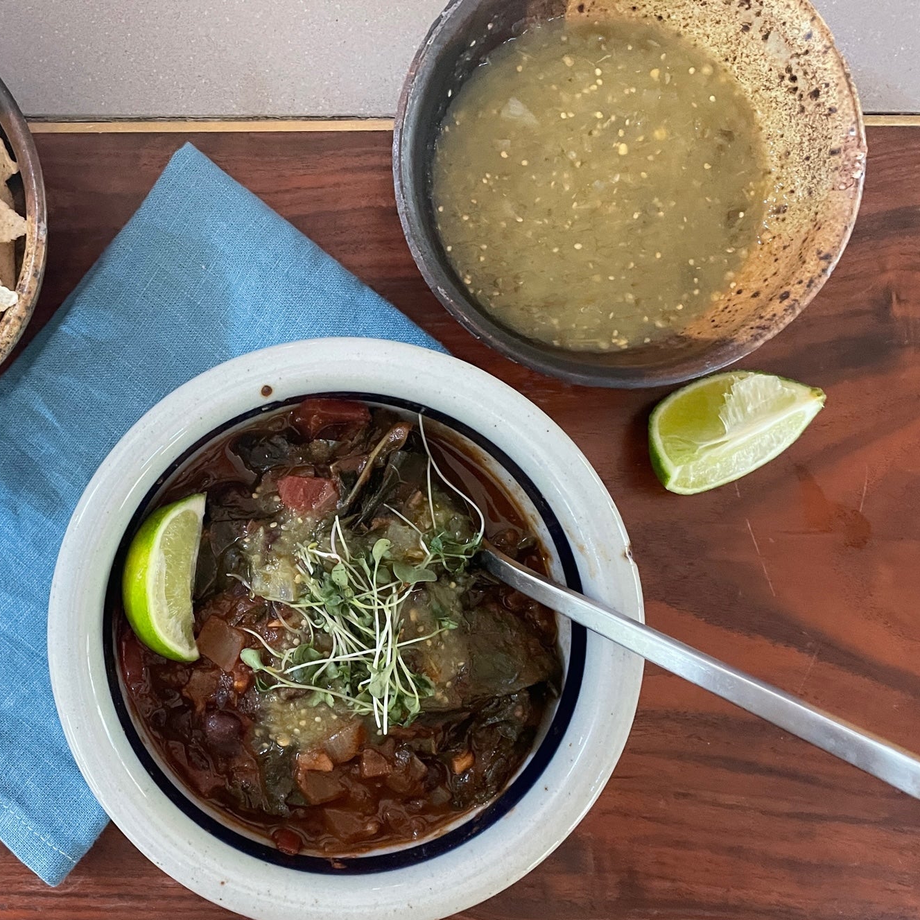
depth reading for the blue linen napkin	0.465 m
depth reading for the metal spoon	0.339 m
depth reading for the microgreen garnish	0.400 m
depth reading for the white ceramic bowl @ column 457, row 844	0.404 m
